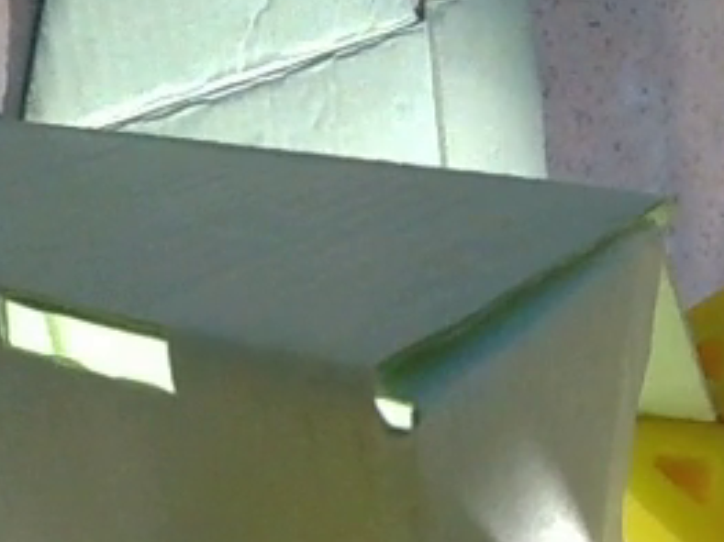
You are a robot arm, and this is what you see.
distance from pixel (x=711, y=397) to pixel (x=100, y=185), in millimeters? 69 millimeters
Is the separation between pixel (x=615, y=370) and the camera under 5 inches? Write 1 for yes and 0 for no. 1
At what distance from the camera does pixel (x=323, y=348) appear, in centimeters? I'd estimate 6.6 centimeters.
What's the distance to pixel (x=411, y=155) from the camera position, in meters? The camera is 0.228 meters from pixel (x=411, y=155).
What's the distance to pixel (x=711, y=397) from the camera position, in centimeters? Depth: 11.8 centimeters.
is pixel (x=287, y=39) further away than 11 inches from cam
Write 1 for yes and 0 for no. 0
